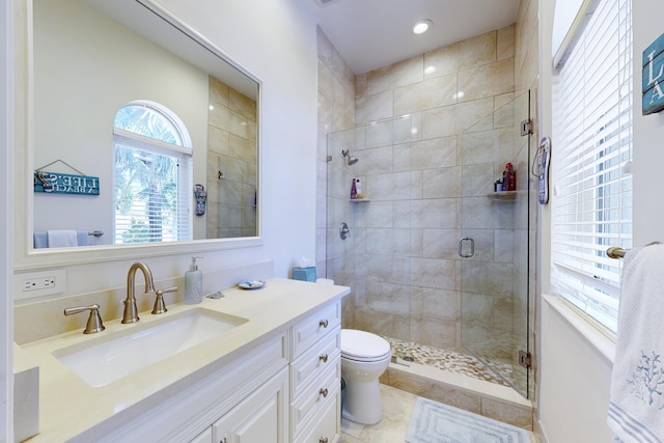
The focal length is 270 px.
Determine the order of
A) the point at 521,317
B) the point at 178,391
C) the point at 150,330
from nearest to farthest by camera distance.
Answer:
1. the point at 178,391
2. the point at 150,330
3. the point at 521,317

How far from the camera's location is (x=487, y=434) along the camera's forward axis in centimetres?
157

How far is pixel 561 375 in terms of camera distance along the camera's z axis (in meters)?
1.22

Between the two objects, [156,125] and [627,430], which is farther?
[156,125]

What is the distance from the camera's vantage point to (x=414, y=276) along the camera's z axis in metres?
2.56

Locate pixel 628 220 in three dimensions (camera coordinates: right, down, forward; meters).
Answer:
(0.94, 0.00, 0.85)

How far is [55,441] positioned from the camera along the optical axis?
0.42 m

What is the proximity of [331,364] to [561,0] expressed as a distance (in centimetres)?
204

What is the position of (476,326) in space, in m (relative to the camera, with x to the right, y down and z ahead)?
(1.24, 0.90, 2.29)

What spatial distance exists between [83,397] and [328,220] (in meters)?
1.94

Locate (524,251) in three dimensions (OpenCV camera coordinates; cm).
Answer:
(129, 20, 180)

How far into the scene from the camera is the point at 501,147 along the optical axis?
6.98 feet

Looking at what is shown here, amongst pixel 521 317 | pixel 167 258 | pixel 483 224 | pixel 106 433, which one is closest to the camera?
pixel 106 433

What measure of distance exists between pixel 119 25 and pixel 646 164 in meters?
1.75

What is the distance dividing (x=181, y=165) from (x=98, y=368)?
2.73 feet

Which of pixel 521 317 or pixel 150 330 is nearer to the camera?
pixel 150 330

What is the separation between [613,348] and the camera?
2.79 feet

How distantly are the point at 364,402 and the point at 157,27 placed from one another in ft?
7.28

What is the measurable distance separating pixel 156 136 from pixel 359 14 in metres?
1.86

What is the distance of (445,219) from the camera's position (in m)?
2.44

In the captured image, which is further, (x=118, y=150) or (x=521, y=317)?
(x=521, y=317)

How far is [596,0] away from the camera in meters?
1.05

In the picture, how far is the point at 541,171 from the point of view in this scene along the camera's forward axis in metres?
1.49
